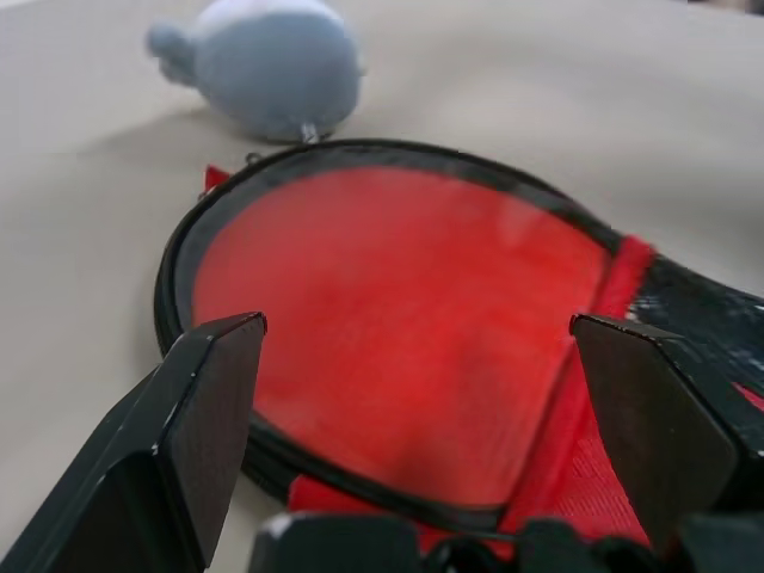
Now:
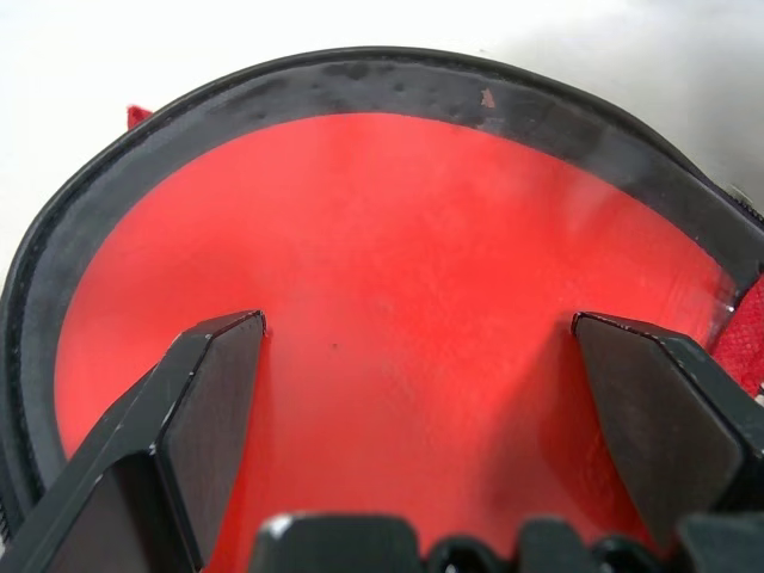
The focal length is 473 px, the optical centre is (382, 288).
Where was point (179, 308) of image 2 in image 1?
[283, 283]
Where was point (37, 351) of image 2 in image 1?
[198, 307]
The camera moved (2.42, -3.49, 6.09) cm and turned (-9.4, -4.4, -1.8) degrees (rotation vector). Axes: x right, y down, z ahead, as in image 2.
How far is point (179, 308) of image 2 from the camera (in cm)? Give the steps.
Same point in image 1: (283, 283)
Lens distortion: small
Corrected for the turn = (283, 283) rotated by (9.4, 4.4, 1.8) degrees = (321, 203)
Disparity in x = 321 − 179 = 142 px
Pixels from centre = 321 − 382 = -61 px
Depth = (focal length × move right − pixels from centre × move ahead) ÷ disparity = (473 × 2.42 − (-61) × 6.09) ÷ 142 = (1144.66 − (-371.49)) ÷ 142 = 1516.15 ÷ 142 = 10.7 cm
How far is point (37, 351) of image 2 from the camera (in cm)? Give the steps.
Same point in image 1: (198, 307)
Lens distortion: small
Corrected for the turn = (198, 307) rotated by (9.4, 4.4, 1.8) degrees = (238, 224)
Disparity in x = 238 − 37 = 201 px
Pixels from centre = 238 − 382 = -144 px
Depth = (focal length × move right − pixels from centre × move ahead) ÷ disparity = (473 × 2.42 − (-144) × 6.09) ÷ 201 = (1144.66 − (-876.96)) ÷ 201 = 2021.62 ÷ 201 = 10.1 cm
